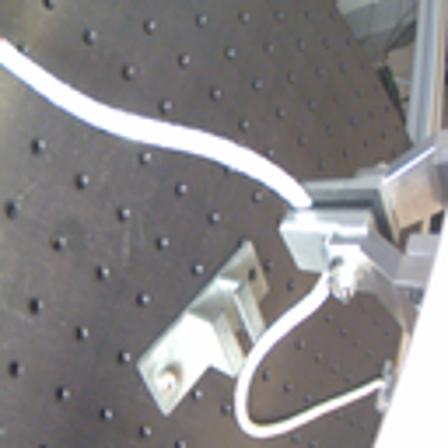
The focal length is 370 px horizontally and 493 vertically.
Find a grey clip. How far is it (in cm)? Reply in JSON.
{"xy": [215, 327], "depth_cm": 17.7}
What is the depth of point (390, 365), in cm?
33.3
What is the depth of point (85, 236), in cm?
16.6
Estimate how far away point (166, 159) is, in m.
0.19
